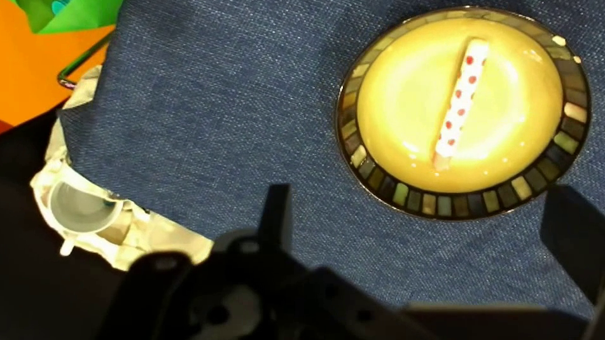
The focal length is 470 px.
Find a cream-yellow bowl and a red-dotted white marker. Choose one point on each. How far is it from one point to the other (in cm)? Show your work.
Cream-yellow bowl: pixel (526, 124), depth ≈ 40.3 cm
Red-dotted white marker: pixel (475, 54), depth ≈ 37.8 cm
Offset in the image plane ≈ 7.6 cm
Depth offset = 40.3 - 37.8 = 2.5 cm
Total distance = √(offset in the image plane² + depth offset²) = √(7.6² + 2.5²) = 8.0 cm
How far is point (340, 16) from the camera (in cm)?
39.4
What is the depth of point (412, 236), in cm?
51.4
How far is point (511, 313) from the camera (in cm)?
9.5
